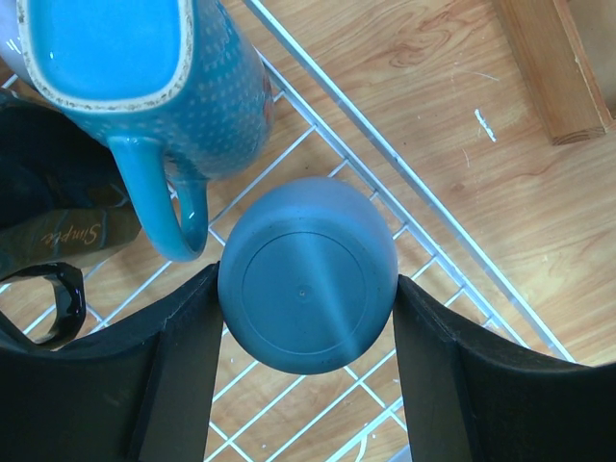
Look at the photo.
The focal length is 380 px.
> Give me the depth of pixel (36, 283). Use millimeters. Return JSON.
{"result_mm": 260}
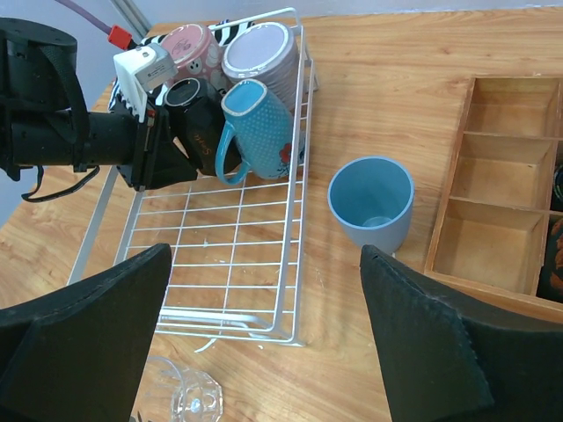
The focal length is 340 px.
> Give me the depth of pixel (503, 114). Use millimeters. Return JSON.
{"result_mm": 416}
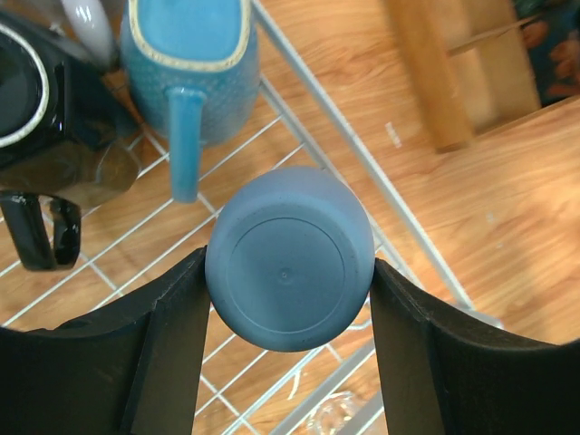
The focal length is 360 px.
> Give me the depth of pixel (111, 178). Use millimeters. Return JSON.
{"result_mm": 193}
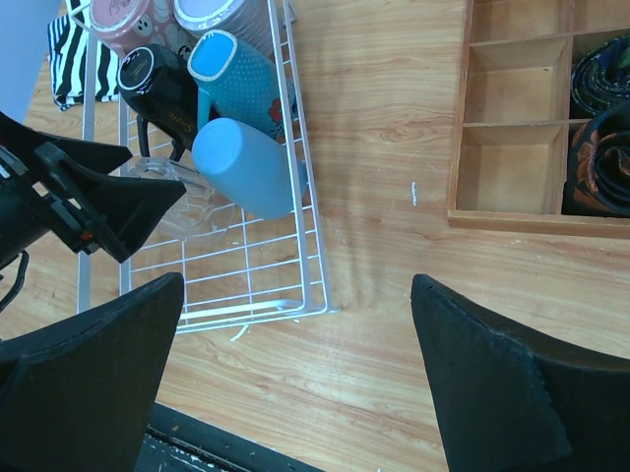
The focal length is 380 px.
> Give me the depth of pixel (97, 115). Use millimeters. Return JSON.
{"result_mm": 626}
